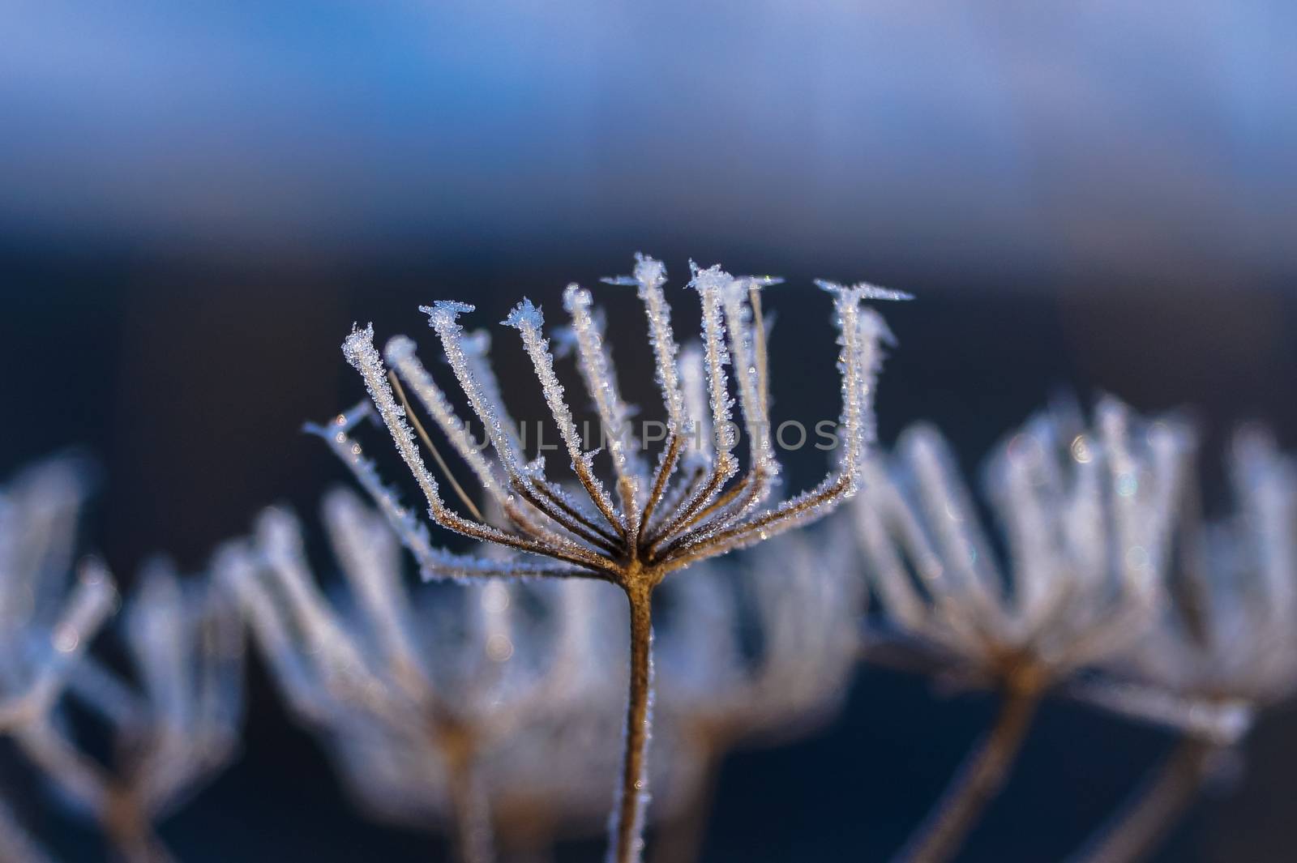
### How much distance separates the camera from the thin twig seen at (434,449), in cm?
approximately 10.3 cm

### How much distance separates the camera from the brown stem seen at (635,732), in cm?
approximately 10.7 cm

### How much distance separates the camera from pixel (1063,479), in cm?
approximately 15.3 cm

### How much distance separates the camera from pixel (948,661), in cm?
approximately 15.8 cm

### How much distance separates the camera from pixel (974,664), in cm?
approximately 15.4 cm

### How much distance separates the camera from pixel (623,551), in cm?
approximately 10.7 cm

